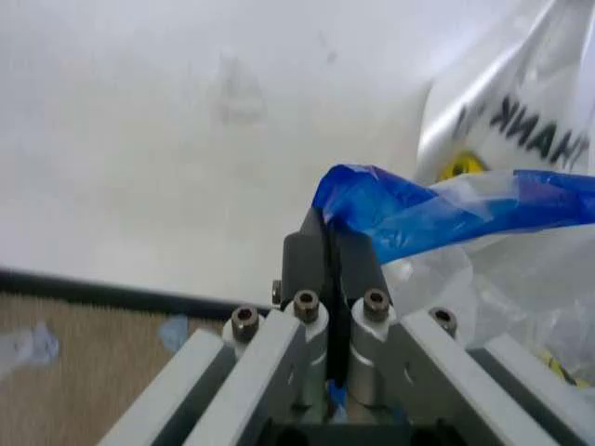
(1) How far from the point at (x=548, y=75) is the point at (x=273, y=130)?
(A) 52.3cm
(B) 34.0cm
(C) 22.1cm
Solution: B
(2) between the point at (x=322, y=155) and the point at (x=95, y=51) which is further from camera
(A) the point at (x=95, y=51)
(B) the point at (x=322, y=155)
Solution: B
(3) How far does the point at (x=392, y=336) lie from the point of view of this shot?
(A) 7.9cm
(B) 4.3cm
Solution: A
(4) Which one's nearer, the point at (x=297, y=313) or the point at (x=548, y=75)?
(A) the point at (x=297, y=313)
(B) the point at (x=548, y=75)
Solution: A
